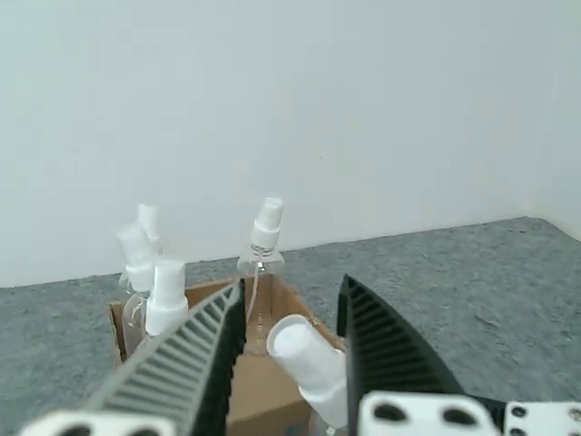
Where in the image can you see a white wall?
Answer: (363,109)
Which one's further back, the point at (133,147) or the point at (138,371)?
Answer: point at (133,147)
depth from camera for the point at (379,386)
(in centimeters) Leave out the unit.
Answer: 8.1
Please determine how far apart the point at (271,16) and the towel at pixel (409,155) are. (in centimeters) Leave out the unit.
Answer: not found
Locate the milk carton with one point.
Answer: no milk carton in view
